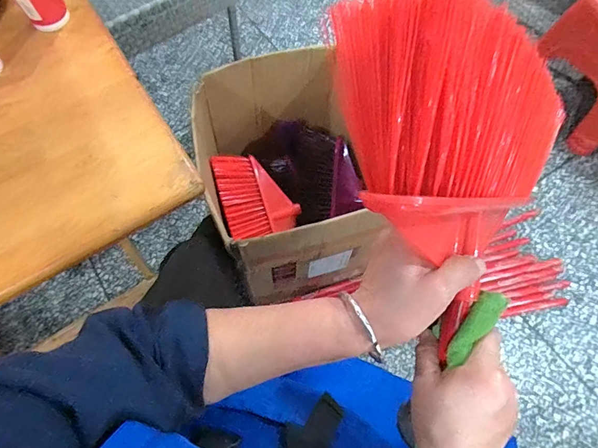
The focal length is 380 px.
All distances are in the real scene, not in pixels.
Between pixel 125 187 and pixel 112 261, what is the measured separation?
0.746 meters

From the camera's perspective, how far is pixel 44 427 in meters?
0.180

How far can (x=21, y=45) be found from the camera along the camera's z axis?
48.0 centimetres

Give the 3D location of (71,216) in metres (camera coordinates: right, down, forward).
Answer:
(-0.260, -0.008, 0.415)

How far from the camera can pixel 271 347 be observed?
0.285m

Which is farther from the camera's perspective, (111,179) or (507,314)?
(507,314)

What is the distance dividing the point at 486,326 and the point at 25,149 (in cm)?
52.1

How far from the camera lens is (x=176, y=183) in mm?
435

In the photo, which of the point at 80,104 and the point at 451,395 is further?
the point at 80,104

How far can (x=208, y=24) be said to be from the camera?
4.394 feet

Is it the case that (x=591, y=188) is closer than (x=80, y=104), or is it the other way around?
(x=80, y=104)

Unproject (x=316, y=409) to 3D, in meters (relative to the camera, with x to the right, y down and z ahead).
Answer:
(0.017, 0.192, 0.399)

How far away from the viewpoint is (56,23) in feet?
1.598

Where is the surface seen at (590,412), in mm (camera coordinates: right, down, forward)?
(693, 452, 980)

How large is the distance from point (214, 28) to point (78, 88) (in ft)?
3.344

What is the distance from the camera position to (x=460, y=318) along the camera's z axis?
323mm

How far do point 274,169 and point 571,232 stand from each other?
0.859 meters

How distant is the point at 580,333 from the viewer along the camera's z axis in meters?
1.050

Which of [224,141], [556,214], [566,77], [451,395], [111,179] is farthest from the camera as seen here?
[566,77]

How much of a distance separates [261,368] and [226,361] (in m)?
0.029

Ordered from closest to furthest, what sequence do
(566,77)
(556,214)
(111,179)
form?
1. (111,179)
2. (556,214)
3. (566,77)

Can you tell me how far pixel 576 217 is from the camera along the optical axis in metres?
1.164

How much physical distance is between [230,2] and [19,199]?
0.850m
